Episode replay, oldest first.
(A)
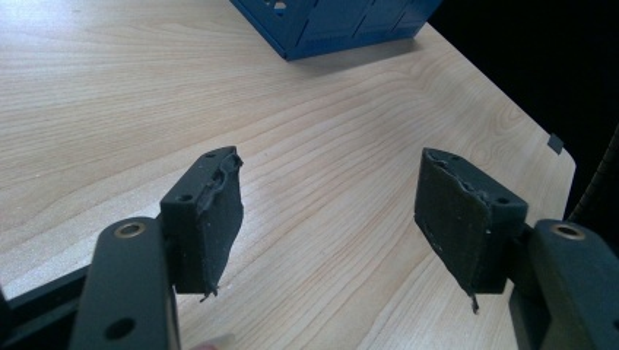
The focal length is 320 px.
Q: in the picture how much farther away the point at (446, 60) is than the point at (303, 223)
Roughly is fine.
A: Approximately 0.25m
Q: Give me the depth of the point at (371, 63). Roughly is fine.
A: Approximately 0.33m
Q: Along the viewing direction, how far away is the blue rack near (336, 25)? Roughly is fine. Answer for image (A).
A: Approximately 0.27m
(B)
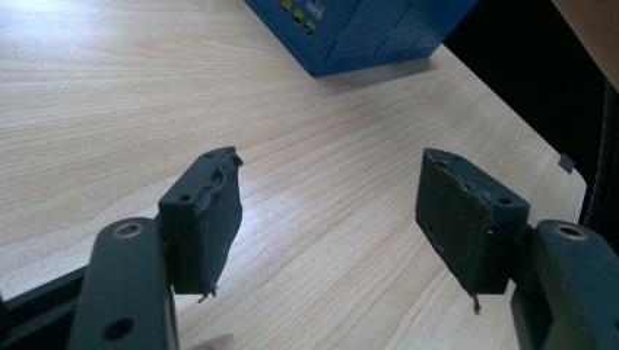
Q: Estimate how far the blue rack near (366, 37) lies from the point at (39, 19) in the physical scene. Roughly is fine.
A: Approximately 0.24m
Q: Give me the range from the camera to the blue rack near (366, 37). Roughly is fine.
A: Approximately 0.29m
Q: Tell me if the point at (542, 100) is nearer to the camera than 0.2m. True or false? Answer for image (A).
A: False
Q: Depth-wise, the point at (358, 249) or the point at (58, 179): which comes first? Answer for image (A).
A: The point at (58, 179)
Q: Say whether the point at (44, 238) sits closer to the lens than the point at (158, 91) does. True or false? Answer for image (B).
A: True
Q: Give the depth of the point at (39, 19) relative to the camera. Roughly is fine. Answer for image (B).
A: Approximately 0.19m
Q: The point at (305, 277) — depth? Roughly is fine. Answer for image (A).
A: Approximately 0.17m
